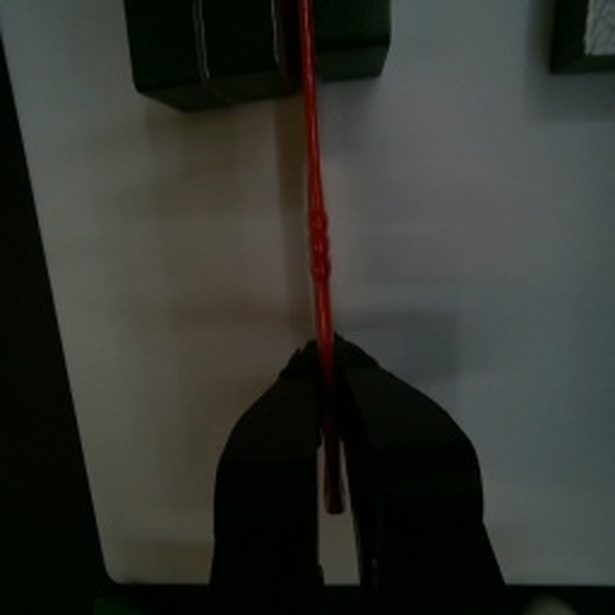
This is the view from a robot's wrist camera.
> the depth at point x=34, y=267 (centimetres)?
14.0
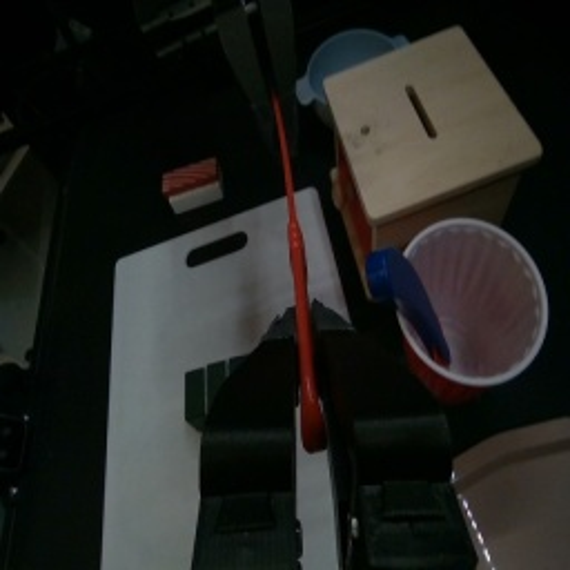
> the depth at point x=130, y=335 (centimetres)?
37.1
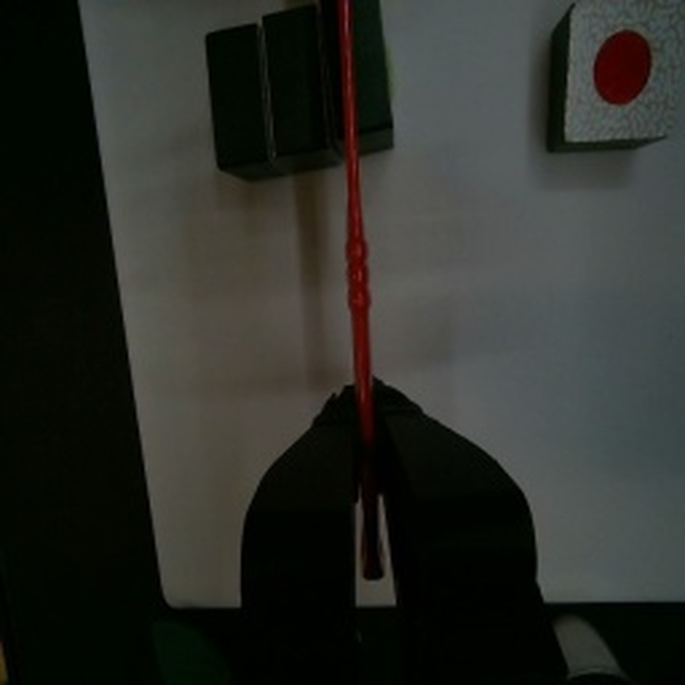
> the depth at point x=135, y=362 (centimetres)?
19.0
